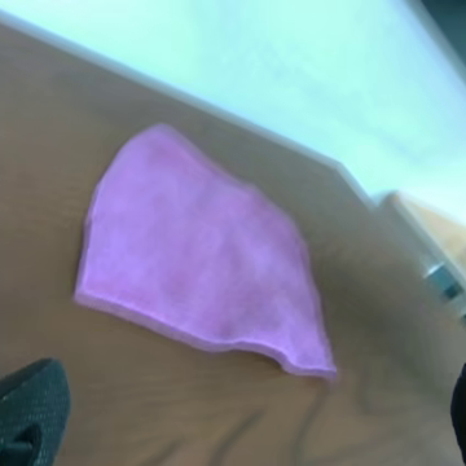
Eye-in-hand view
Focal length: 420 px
- How far must the jaws travel forward to reach the level of the cloth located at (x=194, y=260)? Use a full sentence.
- Looking down the gripper's axis, the fingertips are behind the cloth by 0.299 meters.
- In order to align with the cloth, should the arm translate left or right? Use a full sentence.
- For alignment with the cloth, the direction of travel is left.
